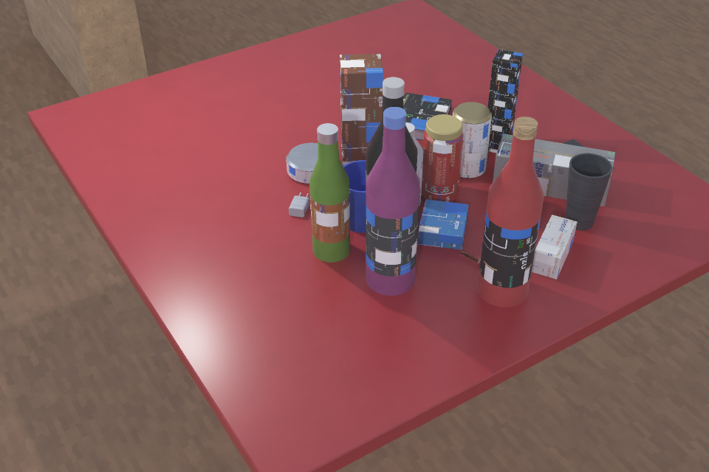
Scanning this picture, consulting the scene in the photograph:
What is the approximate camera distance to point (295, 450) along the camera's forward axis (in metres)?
1.120

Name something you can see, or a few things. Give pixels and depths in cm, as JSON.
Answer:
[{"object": "bottle", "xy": [329, 199], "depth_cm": 130.8}]

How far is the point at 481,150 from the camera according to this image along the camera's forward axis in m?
1.515

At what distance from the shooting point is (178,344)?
4.135ft

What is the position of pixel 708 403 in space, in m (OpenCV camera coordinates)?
(0.855, 0.404, 2.128)

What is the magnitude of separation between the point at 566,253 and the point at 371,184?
35.4cm

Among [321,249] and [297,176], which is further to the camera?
[297,176]

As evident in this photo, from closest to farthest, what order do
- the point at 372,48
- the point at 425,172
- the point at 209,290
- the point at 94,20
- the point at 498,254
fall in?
the point at 498,254
the point at 209,290
the point at 425,172
the point at 372,48
the point at 94,20

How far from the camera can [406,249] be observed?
4.199 ft

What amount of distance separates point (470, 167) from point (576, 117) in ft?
0.995

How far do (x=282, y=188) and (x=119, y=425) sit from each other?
2.893 ft

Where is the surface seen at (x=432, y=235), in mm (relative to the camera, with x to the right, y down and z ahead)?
(124, -1, 1403)

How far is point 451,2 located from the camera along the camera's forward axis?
377.8 centimetres

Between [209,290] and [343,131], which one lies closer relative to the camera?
[209,290]

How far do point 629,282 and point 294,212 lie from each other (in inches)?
21.56

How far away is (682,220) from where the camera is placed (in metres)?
1.463

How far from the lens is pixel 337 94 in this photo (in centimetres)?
177.2

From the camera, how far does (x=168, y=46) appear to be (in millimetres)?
3503
